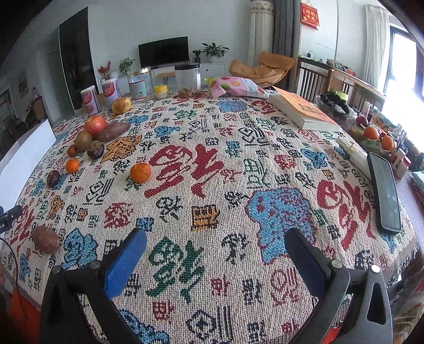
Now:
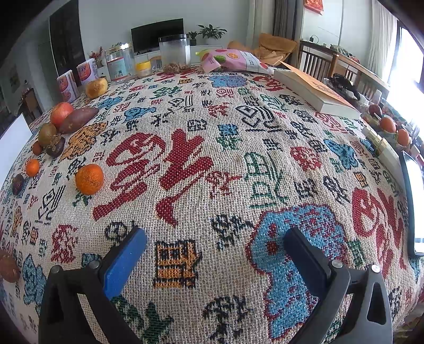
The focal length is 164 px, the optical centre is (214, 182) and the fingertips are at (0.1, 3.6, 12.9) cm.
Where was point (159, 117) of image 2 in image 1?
[185, 135]
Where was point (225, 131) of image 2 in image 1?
[230, 146]
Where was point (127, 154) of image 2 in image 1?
[165, 159]
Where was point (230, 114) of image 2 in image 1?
[234, 134]
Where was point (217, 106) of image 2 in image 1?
[225, 128]
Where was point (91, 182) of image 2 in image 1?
[145, 174]
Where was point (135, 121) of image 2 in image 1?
[167, 137]
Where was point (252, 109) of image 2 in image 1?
[249, 130]
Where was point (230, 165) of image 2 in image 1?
[235, 166]
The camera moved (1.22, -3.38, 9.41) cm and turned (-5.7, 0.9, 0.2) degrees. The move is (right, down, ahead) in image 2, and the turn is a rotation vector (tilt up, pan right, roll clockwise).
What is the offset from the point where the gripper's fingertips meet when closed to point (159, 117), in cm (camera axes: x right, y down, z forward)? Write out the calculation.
Match in image 1: (185, 135)
Lens distortion: too large to triangulate
Depth by eye ~ 19.9 cm
Right of the camera ~ -7.3 cm
Down from the camera ~ -8.8 cm
From the fingertips = (right, down, depth) - fingertips = (-7.3, -8.8, 19.9) - (0.1, 3.6, 12.9) = (-7.4, -12.4, 7.0) cm
Is that point where the fingertips would close? no
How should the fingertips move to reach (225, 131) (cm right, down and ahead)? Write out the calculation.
Match in image 1: (230, 146)
Lens distortion: small
With the camera's turn undone = (230, 146) rotated by (5.7, -0.9, -0.2) degrees = (228, 128)
Shift in x = 228 - 225 = 3 px, too small to triangulate
Depth by eye ~ 18.9 cm
Right of the camera ~ 1.3 cm
Down from the camera ~ -6.1 cm
From the fingertips = (right, down, depth) - fingertips = (1.3, -6.1, 18.9) - (0.1, 3.6, 12.9) = (1.2, -9.7, 6.0) cm
Is that point where the fingertips would close? no
